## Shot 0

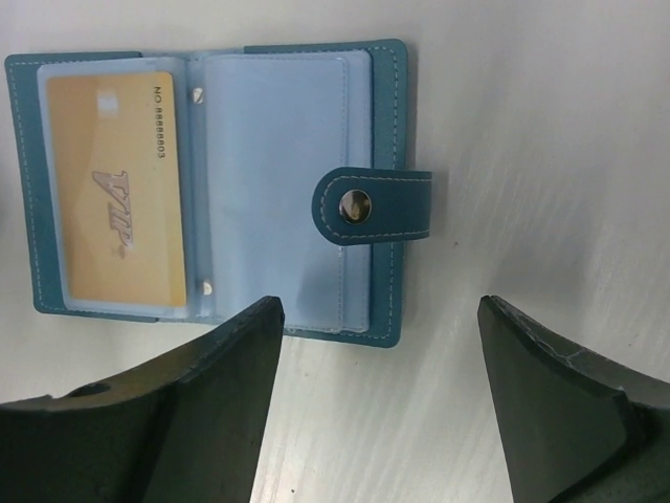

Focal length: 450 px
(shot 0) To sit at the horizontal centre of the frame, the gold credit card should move right.
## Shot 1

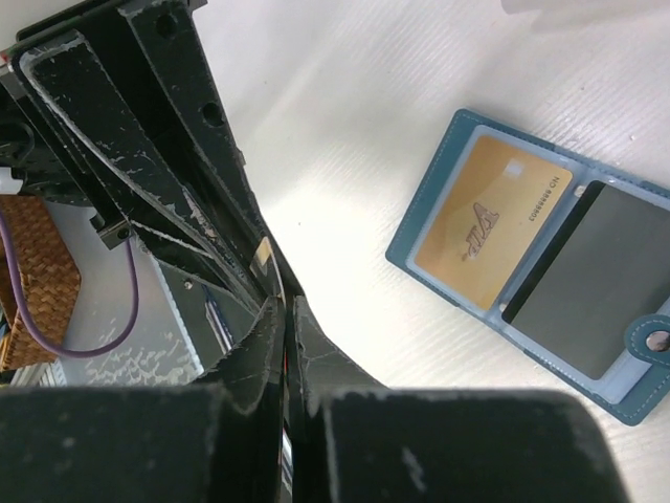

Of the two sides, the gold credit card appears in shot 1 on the right.
